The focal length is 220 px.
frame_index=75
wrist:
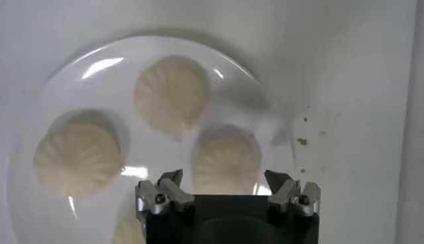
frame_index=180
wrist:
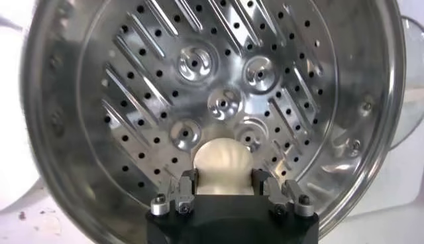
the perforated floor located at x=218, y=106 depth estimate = 23 cm.
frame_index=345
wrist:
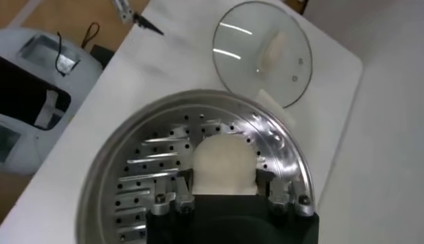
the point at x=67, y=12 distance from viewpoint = 115 cm.
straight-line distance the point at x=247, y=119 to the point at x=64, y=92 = 84 cm.
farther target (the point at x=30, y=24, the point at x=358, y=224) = The point at x=30, y=24.
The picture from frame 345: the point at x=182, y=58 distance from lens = 50 cm.
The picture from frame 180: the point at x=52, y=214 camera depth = 37 cm.
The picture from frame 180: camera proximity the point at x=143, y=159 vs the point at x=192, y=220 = The point at x=192, y=220.
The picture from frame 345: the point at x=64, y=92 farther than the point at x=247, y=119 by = 51 cm.
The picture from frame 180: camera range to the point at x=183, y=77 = 22 cm.
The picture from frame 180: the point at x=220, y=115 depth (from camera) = 23 cm.
